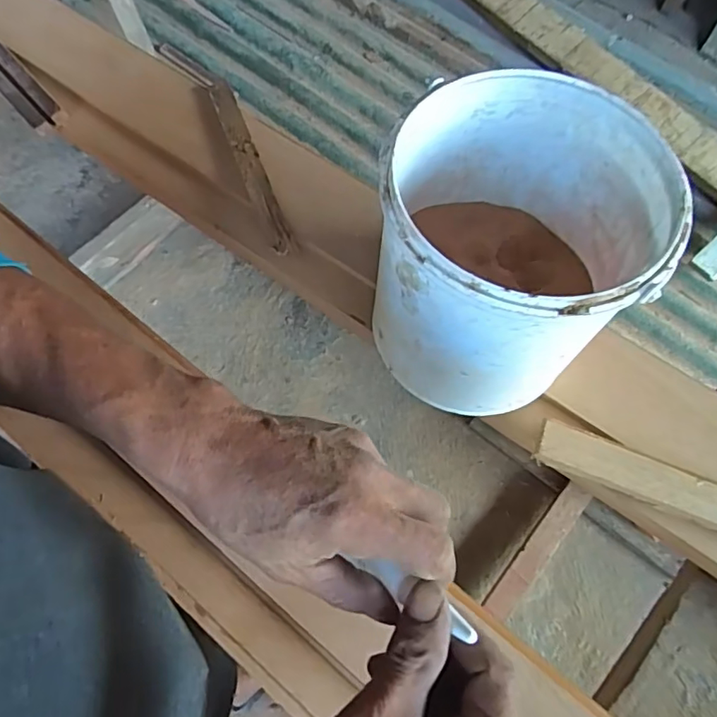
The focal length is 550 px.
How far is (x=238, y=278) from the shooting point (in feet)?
5.071

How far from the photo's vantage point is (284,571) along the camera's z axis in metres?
0.271

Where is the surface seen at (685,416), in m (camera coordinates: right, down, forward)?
(0.283, 0.050, 0.476)

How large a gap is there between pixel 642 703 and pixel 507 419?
0.781 ft

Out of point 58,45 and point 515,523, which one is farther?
point 515,523

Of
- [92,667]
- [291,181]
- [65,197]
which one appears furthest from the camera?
[65,197]

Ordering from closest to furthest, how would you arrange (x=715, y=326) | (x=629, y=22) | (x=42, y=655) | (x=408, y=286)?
(x=42, y=655)
(x=408, y=286)
(x=715, y=326)
(x=629, y=22)

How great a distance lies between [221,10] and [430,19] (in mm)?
606

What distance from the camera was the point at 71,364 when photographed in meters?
0.273

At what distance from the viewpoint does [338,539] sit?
24.7 centimetres

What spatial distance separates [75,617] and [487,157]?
403mm

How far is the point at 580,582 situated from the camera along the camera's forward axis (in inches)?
49.16

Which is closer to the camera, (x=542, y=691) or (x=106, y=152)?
(x=542, y=691)

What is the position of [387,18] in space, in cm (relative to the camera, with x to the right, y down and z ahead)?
(8.1, -95.9, 155.5)

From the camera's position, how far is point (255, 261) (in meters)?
0.542

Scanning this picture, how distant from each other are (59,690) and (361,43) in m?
1.689

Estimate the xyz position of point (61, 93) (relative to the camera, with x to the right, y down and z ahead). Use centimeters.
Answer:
(-32.3, -28.9, 60.0)

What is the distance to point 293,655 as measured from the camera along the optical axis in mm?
394

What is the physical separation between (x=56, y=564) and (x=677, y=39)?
2.619 metres

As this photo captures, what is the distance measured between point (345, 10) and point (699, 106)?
1.013 m

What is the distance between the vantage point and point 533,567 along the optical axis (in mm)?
1192

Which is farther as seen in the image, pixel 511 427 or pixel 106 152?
pixel 106 152

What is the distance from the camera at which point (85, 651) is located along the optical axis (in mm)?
274
